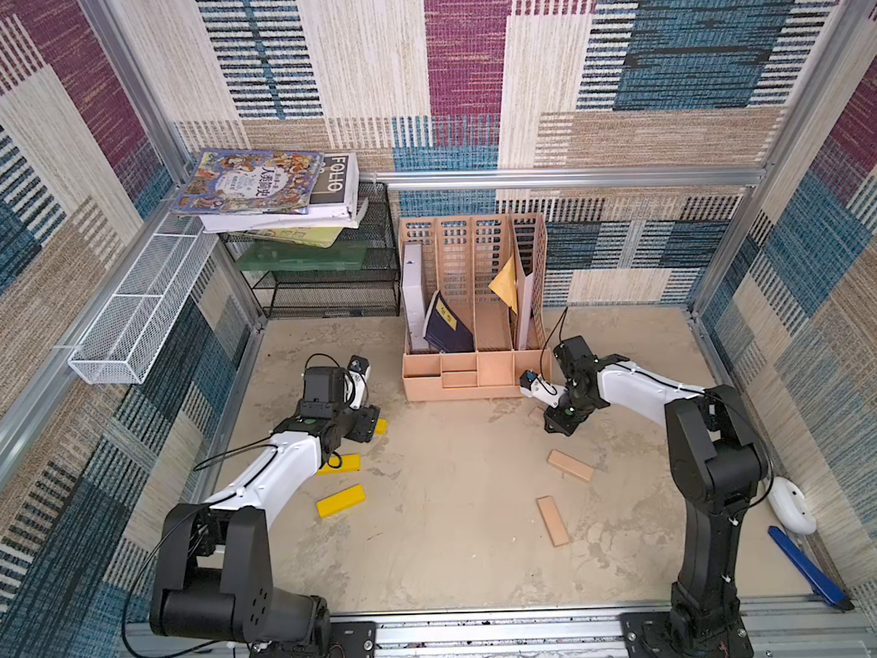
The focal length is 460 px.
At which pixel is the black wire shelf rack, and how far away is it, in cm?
(355, 270), 95.9 cm
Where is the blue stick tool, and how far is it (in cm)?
(794, 557), 83.9 cm
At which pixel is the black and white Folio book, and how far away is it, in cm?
(334, 204), 80.6 cm
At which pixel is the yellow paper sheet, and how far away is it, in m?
(505, 283), 0.923 m
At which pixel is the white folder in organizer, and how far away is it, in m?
(413, 278), 1.002 m
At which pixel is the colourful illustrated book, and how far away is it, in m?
(233, 187), 0.819 m
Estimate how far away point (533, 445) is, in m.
0.985
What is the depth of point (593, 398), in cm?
76.5
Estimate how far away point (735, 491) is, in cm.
56.6
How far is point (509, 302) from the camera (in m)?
0.925
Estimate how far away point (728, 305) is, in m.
1.140
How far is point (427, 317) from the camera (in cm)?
100.2
